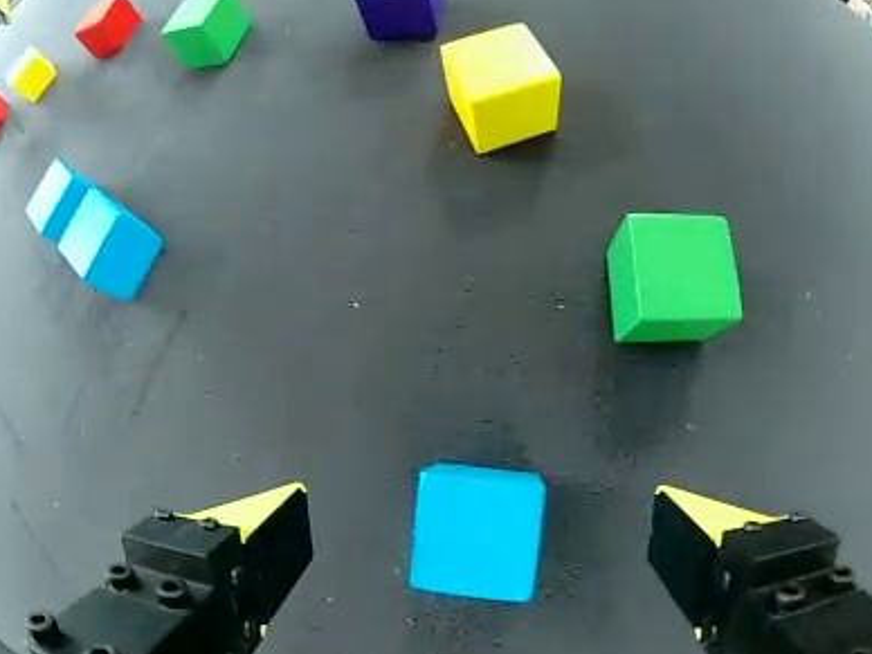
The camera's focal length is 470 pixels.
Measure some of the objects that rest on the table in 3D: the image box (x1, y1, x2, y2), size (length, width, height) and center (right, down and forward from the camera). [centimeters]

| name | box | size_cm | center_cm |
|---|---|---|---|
| green cube | [607, 214, 742, 342] | [3.4, 3.3, 2.9] | [6.6, -1.1, 12.6] |
| yellow cube | [440, 25, 562, 153] | [3.4, 3.4, 3.0] | [2.0, -7.9, 14.7] |

